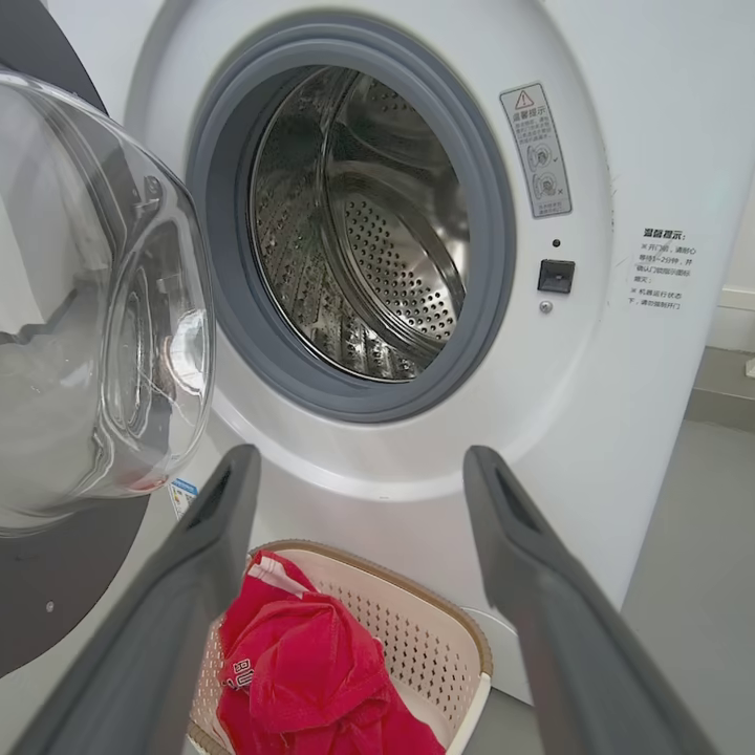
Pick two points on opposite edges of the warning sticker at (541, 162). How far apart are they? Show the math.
Real size ≈ 8.2 cm
Edge pixels: (520, 88), (556, 214)
Size in the image = √((556 - 520)² + (214 - 88)²) = 131 px
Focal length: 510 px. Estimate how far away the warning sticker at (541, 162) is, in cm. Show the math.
Depth = focal length × real size / size in the image = 510 × 8.2 / 131 = 31.9 cm
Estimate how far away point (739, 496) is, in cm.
82.2
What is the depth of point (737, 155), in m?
0.261
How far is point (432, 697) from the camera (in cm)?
51.4
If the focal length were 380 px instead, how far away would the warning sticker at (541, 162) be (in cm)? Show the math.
Depth = focal length × real size / size in the image = 380 × 8.2 / 131 = 23.8 cm
